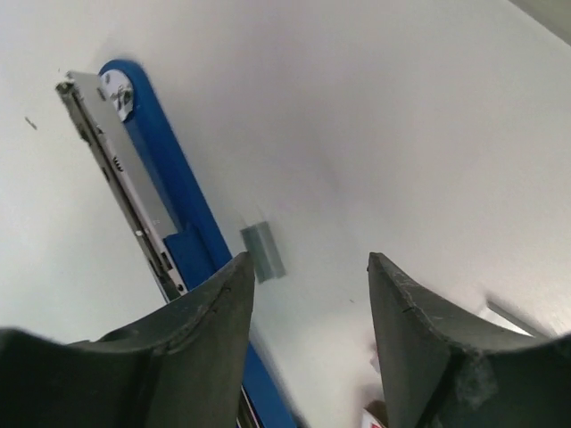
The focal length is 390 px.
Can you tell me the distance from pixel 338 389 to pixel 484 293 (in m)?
0.088

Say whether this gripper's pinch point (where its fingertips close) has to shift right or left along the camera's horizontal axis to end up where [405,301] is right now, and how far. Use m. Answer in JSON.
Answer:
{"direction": "right", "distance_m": 0.019}

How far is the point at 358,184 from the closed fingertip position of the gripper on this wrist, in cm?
4.5

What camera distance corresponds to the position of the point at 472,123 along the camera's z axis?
14.5 centimetres

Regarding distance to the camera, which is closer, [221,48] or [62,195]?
[221,48]

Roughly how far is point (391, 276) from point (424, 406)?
43mm

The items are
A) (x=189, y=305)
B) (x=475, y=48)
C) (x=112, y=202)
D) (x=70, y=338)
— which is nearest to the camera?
(x=189, y=305)

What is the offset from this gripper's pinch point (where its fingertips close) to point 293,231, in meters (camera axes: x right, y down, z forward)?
(-0.005, -0.010, 0.041)

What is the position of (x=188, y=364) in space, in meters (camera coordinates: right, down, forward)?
(-0.018, 0.028, 0.073)

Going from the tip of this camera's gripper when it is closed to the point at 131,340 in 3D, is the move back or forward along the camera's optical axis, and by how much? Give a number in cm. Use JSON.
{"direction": "back", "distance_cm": 7.8}

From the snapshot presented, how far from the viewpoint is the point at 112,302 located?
0.262 metres

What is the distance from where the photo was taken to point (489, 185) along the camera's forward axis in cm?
14.5

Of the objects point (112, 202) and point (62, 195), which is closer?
point (112, 202)

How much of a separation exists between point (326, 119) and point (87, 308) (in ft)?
0.703

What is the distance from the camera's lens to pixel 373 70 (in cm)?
16.0

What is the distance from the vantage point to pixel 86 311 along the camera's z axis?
0.906 feet

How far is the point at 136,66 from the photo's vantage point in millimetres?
218

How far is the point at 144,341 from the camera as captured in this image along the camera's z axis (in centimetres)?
6.9

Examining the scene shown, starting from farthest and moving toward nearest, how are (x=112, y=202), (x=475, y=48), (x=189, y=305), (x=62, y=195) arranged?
1. (x=62, y=195)
2. (x=112, y=202)
3. (x=475, y=48)
4. (x=189, y=305)

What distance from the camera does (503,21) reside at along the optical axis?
0.135 meters

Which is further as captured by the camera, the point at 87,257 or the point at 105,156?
the point at 87,257

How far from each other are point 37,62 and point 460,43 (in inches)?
10.03

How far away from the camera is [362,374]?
0.606 feet

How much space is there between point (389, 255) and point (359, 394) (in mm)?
74

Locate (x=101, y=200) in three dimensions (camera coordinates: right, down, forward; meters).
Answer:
(-0.115, -0.009, 0.250)

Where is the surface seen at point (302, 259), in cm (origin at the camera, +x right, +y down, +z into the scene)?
(0.9, 2.2, 19.0)

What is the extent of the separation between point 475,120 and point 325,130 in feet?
0.207
